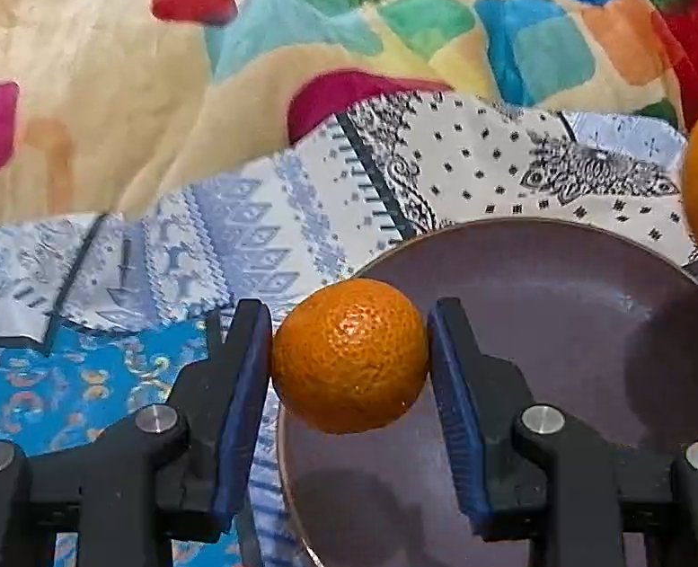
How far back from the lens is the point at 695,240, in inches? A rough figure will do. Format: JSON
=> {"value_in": 6}
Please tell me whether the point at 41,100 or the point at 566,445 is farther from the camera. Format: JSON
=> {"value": "point at 41,100"}
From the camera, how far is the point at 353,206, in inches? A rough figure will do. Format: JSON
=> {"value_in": 13}
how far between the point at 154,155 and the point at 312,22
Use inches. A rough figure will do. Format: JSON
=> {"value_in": 6}
